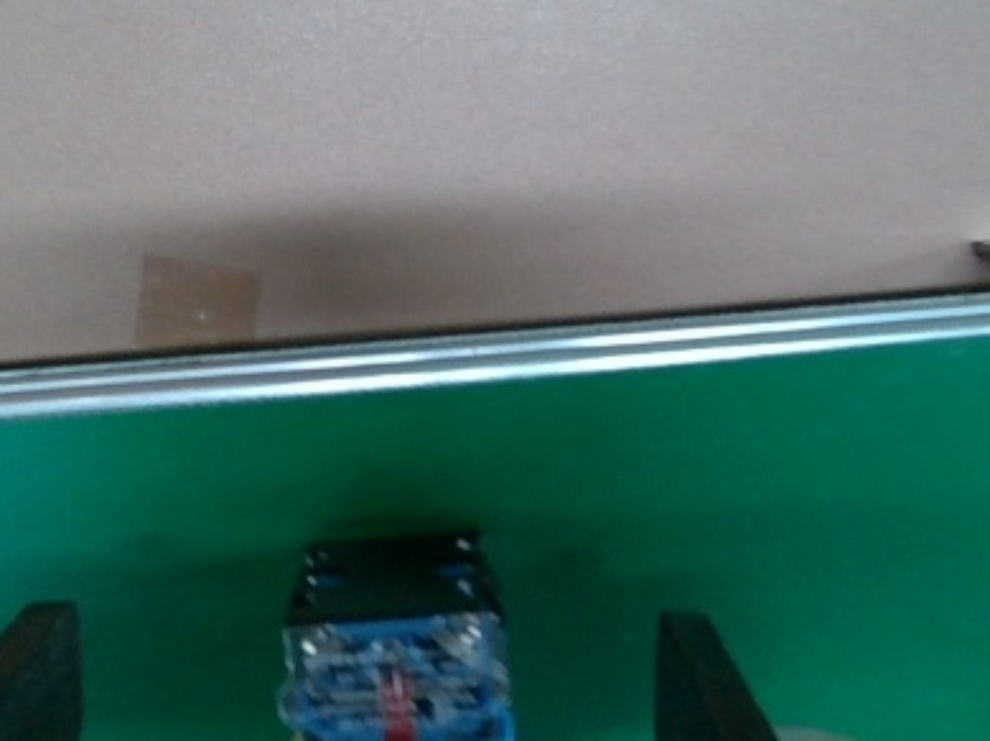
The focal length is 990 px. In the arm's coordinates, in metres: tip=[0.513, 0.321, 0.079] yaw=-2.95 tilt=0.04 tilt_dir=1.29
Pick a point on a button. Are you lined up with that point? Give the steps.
Button: at (393, 668)
Where the gripper would land: (376, 635)
Offset right in the picture ~ 0.003 m
Offset up in the picture ~ 0.000 m
Picture right, in the arm's axes = (cos(yaw), sin(yaw)) = (cos(-2.95), sin(-2.95)) = (-0.982, -0.190)
Picture up, in the arm's axes = (-sin(yaw), cos(yaw)) = (0.190, -0.982)
Move = offset right * picture right + offset up * picture up = 0.003 * (-0.982, -0.190) + 0.000 * (0.190, -0.982) = (-0.003, -0.001) m
New position = tip + move = (0.513, 0.321) + (-0.003, -0.001) = (0.510, 0.320) m
Distance to move = sqrt((-0.003)**2 + (-0.001)**2) = 0.003 m
Lined up (within 0.02 m)? 0.003 < 0.02, so yes
